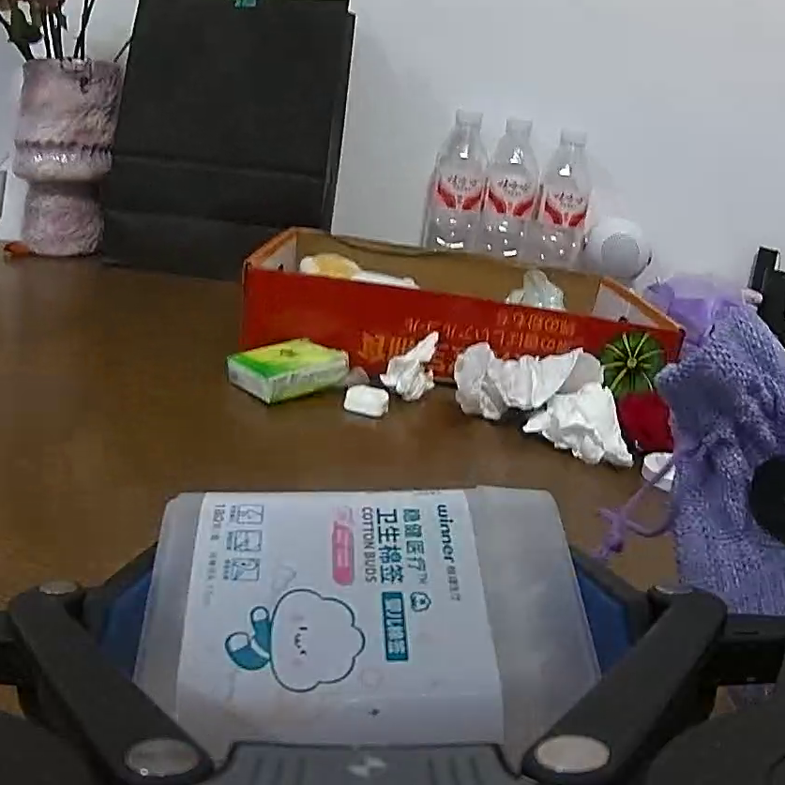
Query: Is the small white case at 367,401 farther from or closer to the camera than the black paper bag at 229,128? State which.
Result: closer
Query: In comparison with the black paper bag at 229,128, is the translucent cotton bud box at 355,606 positioned left or right in the photo?
Result: right
Query: Which way across the photo must the red cardboard box at 449,315 be dragged so that it reaches the green tissue pack at 287,371? Answer right or left.
Result: left
Query: If a person carried the green tissue pack at 287,371 to the black paper bag at 229,128, would they be moving it farther from the camera or closer to the camera?
Result: farther
Query: Given that the small white case at 367,401 won't move, must the black paper bag at 229,128 go left or right to reach it?
Result: right
Query: Would getting the black paper bag at 229,128 to the translucent cotton bud box at 355,606 involve moving it closer to the camera or farther from the camera?
Result: closer
